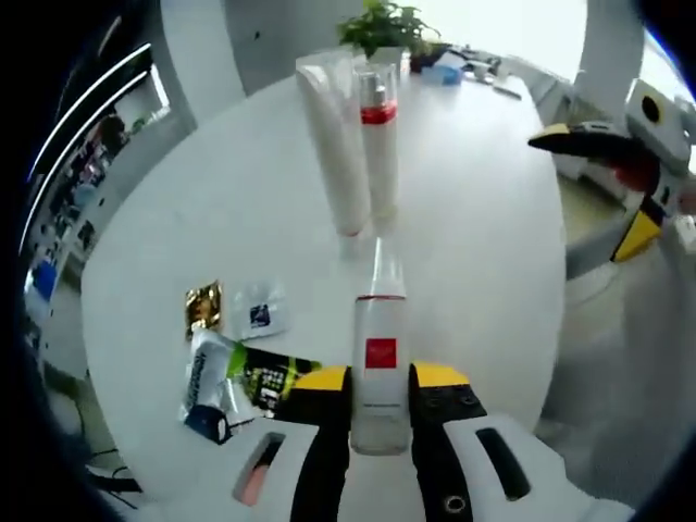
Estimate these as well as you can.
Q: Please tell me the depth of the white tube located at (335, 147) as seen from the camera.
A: around 13.0 centimetres
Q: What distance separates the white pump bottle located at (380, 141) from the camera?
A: around 17.1 centimetres
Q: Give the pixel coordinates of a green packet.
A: (234, 364)
